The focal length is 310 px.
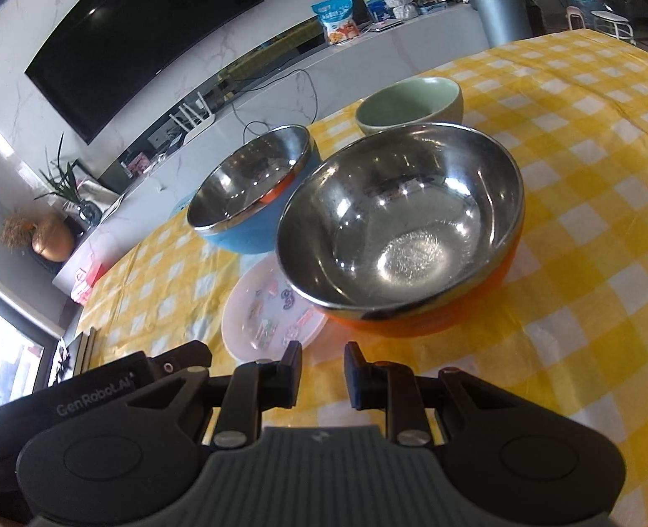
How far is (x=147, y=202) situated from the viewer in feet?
4.87

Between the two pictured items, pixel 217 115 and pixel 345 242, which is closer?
pixel 345 242

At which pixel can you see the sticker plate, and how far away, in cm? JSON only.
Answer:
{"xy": [268, 314], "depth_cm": 23.4}

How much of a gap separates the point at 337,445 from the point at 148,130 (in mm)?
1908

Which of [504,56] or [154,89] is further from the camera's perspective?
[154,89]

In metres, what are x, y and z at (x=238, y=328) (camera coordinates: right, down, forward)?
(-0.066, 0.050, 0.232)

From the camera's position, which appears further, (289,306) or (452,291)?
(289,306)

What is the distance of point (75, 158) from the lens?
4.585ft

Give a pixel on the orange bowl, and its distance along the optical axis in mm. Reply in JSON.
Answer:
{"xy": [403, 227], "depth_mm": 175}

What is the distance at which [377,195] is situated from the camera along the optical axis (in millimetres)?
183

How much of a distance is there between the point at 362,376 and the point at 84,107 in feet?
6.21

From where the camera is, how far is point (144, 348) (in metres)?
0.30

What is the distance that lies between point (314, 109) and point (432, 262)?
1381 mm

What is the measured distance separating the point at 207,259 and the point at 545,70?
486mm

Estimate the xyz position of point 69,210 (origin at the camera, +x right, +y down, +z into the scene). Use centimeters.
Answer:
(-167.4, -36.4, 152.6)

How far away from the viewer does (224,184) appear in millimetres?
288

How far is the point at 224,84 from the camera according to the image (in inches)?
54.49

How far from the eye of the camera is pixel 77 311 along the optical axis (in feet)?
5.96

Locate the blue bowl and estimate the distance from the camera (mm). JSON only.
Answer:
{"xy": [252, 189], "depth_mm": 284}

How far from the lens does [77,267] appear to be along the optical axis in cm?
165.1
